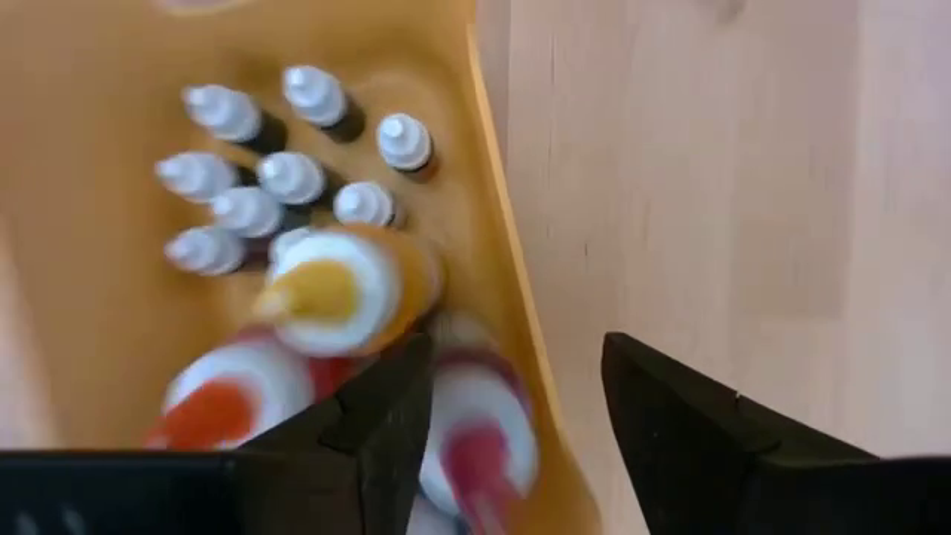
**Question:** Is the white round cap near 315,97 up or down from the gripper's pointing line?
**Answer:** Up.

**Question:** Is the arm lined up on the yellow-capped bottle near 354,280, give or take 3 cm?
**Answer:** No.

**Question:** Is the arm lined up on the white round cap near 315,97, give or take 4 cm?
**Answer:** No.

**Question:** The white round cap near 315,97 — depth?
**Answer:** 16.4 cm.

